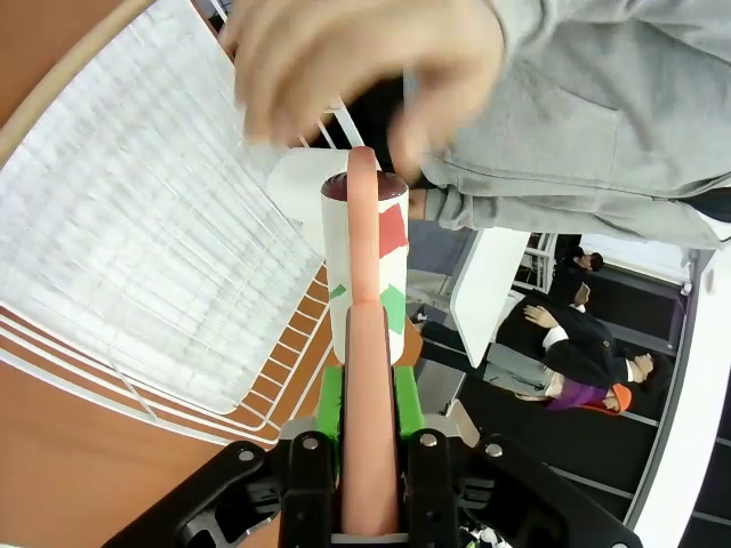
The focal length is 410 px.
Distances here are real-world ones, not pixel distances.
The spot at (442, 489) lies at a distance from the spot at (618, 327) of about 222 inches.
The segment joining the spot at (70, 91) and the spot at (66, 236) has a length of 5 inches.
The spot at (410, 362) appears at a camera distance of 40 inches.
